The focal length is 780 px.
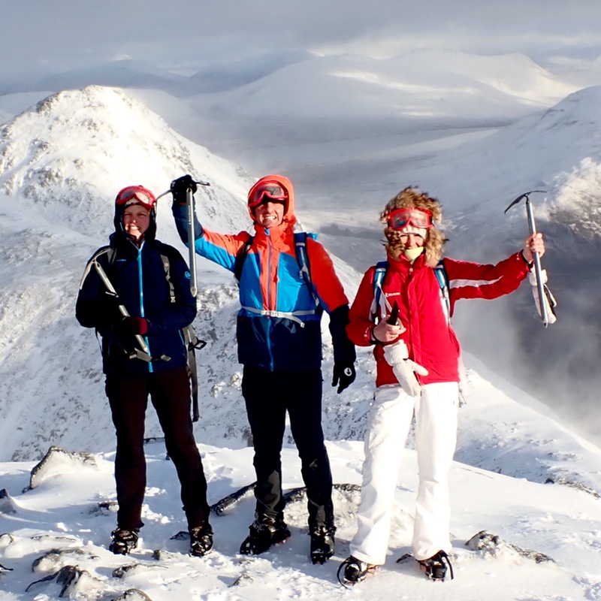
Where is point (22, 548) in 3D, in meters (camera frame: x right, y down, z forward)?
(-2.35, 2.09, 6.55)

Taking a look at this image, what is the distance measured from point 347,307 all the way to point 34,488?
511 centimetres

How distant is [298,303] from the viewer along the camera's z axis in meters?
6.52

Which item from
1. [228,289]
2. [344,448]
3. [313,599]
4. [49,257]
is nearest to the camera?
[313,599]

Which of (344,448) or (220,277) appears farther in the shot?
(220,277)

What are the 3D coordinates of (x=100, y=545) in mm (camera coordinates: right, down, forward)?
(-1753, 2142, 6793)

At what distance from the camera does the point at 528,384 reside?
70875 mm

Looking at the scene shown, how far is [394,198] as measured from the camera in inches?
248

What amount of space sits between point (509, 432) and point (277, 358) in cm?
1898

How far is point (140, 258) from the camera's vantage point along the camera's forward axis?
6.53m

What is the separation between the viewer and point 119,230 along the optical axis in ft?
21.6

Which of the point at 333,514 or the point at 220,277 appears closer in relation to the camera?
the point at 333,514

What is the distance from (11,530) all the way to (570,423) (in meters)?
53.7

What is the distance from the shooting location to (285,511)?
23.6ft

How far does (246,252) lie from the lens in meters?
6.64

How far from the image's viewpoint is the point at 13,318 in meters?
41.8

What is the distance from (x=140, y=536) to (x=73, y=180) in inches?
2349

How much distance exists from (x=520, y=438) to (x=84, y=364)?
21.8 m

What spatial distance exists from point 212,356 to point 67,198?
3324 centimetres

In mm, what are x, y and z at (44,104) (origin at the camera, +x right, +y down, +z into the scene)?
(-24097, -18506, 73062)

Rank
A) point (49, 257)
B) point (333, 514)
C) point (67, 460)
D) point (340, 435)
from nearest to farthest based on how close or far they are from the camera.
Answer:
point (333, 514)
point (67, 460)
point (340, 435)
point (49, 257)

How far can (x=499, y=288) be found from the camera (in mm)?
6234

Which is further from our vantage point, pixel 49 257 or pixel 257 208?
pixel 49 257
